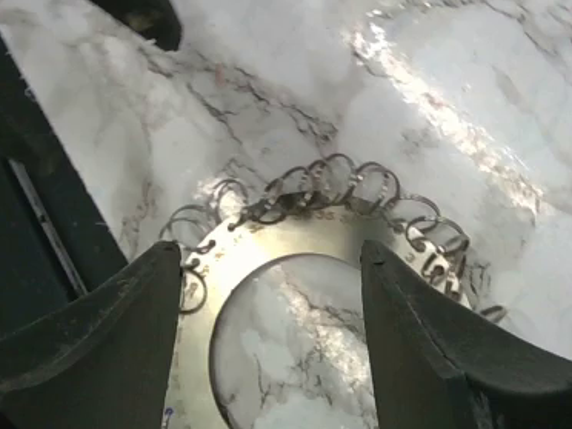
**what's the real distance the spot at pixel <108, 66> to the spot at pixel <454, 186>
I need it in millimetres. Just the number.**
197

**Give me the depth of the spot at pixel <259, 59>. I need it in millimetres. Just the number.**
289

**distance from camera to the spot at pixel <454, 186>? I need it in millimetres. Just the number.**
243

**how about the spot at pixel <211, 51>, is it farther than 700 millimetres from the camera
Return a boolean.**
false

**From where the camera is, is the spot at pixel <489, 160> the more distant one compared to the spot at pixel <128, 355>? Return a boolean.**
true

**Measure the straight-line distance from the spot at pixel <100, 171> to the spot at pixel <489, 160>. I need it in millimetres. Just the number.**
192

